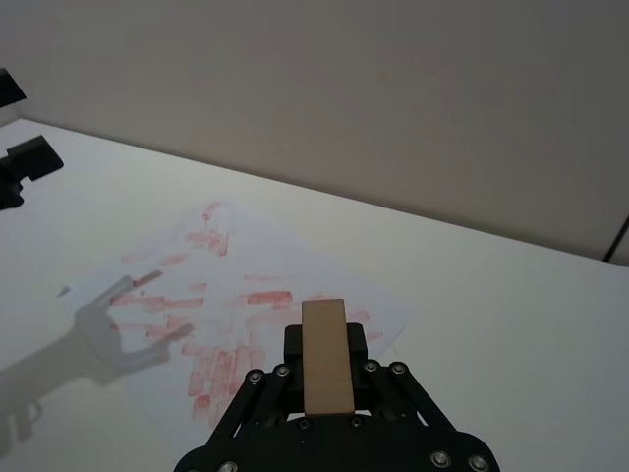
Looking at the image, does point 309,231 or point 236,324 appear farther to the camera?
point 309,231

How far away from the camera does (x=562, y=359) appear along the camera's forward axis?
0.976 ft

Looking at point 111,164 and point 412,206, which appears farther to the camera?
point 111,164

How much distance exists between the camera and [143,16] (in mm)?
447

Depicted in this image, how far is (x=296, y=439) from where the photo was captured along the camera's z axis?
0.108 metres

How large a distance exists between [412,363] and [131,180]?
451 millimetres

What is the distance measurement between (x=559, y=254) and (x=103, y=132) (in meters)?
0.693

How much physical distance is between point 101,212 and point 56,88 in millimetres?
307

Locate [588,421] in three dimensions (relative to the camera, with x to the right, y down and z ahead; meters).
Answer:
(0.189, 0.127, 0.263)

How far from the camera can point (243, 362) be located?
0.319 m

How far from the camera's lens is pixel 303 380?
0.479 feet

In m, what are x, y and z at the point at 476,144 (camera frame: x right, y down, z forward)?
(0.151, -0.085, 0.354)

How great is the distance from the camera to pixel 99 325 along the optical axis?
1.181ft

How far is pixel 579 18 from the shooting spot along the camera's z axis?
0.847ft

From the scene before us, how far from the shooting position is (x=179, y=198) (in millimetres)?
503

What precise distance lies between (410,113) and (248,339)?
0.256 meters

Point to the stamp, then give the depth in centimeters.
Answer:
(326,356), 15.0 centimeters

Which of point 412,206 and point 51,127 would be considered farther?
point 51,127
